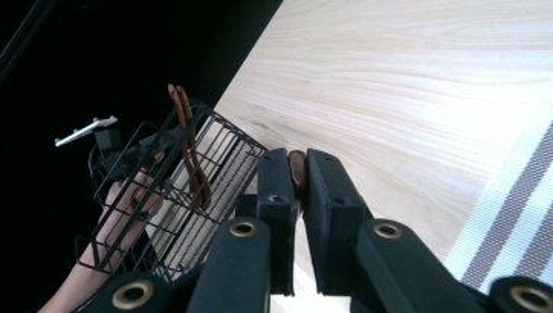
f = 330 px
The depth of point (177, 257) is 480 mm.
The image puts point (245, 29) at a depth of 1175 mm.
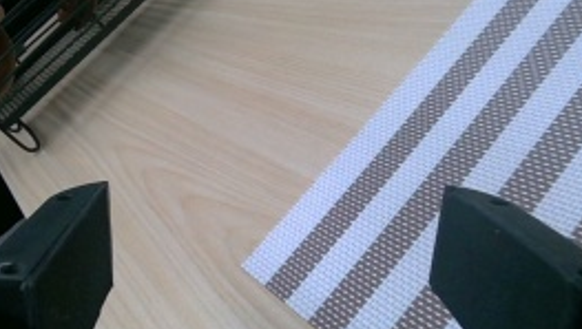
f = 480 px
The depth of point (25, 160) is 324 mm.
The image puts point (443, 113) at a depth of 186 mm.
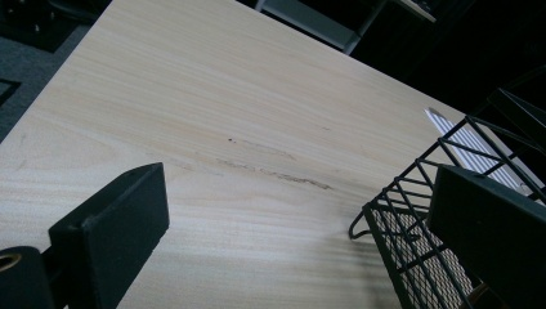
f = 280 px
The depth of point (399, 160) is 325 mm.
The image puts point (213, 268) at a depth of 144 mm.
